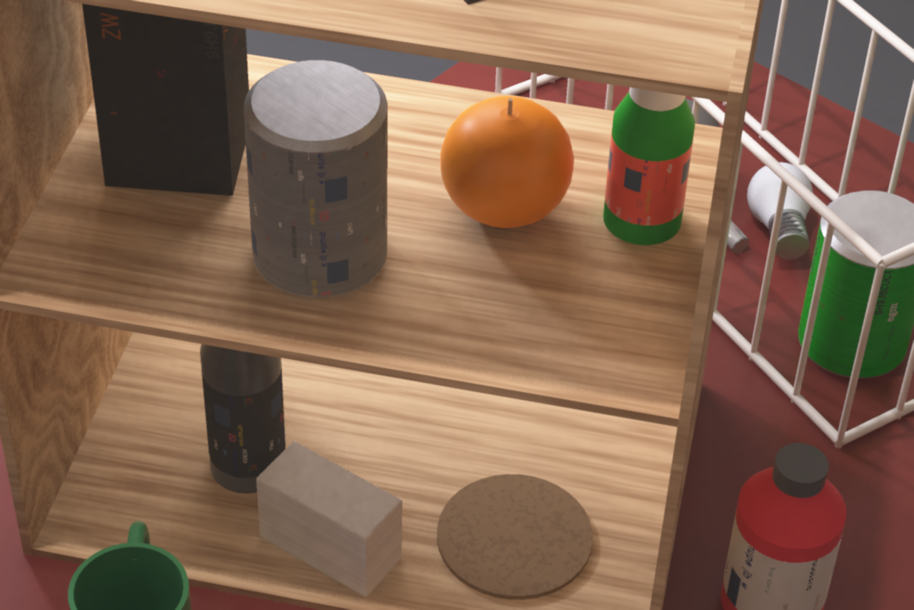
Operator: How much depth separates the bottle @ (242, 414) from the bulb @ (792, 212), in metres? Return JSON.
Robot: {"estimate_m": 0.21}
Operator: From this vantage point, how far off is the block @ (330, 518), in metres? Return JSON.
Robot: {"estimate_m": 1.19}
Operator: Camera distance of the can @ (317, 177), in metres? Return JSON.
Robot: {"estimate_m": 1.04}
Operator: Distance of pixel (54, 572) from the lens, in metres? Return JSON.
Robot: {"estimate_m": 1.24}
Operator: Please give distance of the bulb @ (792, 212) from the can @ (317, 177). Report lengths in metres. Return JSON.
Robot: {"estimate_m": 0.51}
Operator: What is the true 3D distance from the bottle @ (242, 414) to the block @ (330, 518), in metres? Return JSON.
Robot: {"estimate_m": 0.09}
